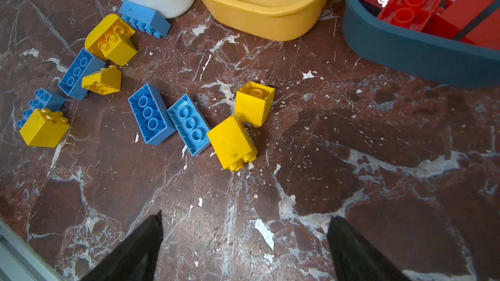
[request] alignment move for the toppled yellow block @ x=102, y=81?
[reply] 180 mm to the left; 10 mm up
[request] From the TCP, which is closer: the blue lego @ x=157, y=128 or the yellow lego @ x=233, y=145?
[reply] The yellow lego
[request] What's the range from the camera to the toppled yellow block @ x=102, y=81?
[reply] 252 mm
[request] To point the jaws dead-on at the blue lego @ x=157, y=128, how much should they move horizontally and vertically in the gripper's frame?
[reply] 95 mm to the left; 26 mm down
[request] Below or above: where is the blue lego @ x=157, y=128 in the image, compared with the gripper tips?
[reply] Above
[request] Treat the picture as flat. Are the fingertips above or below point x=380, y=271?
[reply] Above
